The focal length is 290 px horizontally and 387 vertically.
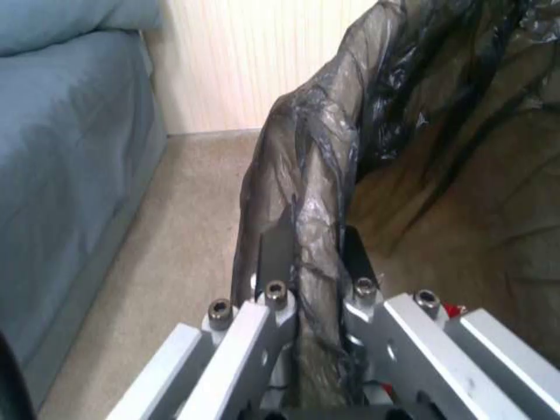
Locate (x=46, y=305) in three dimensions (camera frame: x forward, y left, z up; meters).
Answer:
(0.442, 0.359, -0.107)

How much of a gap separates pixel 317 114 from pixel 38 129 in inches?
19.97

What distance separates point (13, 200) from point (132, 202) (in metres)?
0.301

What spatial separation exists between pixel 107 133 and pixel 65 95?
91 millimetres

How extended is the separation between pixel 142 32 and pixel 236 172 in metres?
0.365

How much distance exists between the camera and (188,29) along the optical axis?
73.4 centimetres

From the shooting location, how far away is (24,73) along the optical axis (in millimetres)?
527

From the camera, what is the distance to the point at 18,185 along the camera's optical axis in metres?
0.405

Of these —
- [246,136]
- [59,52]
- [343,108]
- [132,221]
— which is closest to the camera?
[343,108]

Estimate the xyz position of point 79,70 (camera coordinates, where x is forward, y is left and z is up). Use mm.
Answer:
(542, 379, 205)

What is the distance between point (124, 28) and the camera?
0.647 m

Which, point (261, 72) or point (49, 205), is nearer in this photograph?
point (49, 205)

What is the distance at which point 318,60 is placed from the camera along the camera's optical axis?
2.547ft

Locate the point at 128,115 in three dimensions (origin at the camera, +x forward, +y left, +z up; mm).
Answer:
(645, 338, 166)

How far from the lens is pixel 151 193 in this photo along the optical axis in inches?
30.81

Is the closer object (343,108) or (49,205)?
(343,108)

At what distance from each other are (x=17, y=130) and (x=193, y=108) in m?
0.484

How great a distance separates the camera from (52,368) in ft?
1.628

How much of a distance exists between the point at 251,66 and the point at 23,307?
62.8 cm

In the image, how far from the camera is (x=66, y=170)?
1.590ft

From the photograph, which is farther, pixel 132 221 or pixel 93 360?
pixel 132 221

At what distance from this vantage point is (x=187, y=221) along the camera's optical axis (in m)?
0.719

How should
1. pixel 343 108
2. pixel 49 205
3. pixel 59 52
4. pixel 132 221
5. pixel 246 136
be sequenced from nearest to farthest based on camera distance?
pixel 343 108, pixel 49 205, pixel 59 52, pixel 132 221, pixel 246 136
